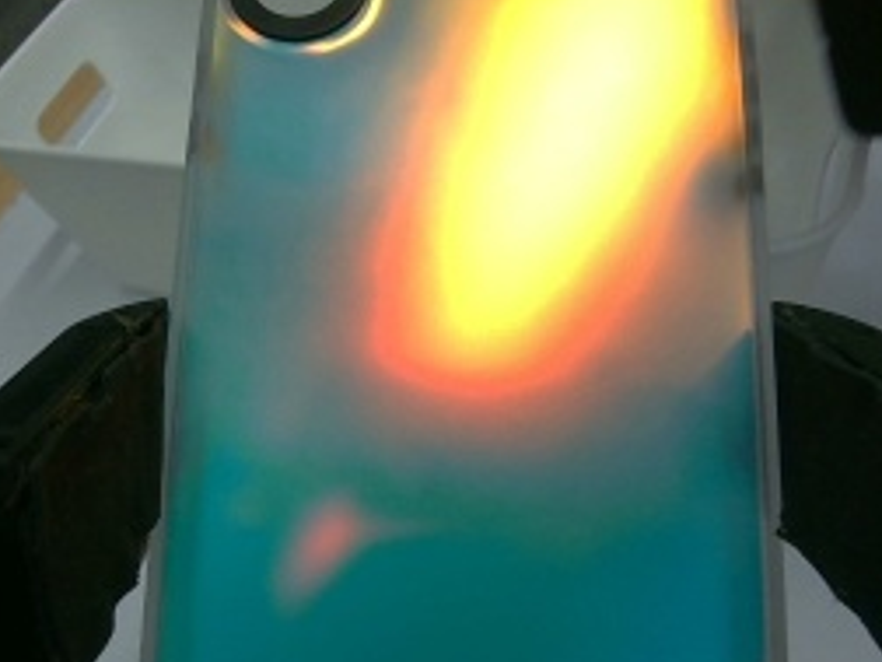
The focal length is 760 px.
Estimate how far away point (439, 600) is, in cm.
7.7
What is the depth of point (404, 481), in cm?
7.9
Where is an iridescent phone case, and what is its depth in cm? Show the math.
Location: (456, 565)
Edges: (180, 322), (757, 322)
Apparent span = 757 - 180 = 577 px
Real span ≈ 6.3 cm
Distance from the camera = focal length * real span / apparent span = 760 * 6.3 / 577 = 8.3 cm
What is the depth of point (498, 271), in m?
0.084
